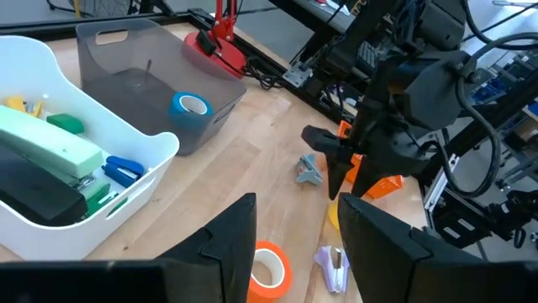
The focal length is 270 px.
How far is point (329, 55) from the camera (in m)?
0.612
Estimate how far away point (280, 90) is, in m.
0.665
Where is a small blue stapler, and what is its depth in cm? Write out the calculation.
Location: (123, 171)
Opposite edges: (116, 181), (128, 160)
Apparent size = √((128 - 116)² + (181 - 160)²) = 24 px
True size ≈ 2.5 cm
Depth = focal length × true size / apparent size = 270 × 2.5 / 24 = 28.1 cm
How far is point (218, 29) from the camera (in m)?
0.566
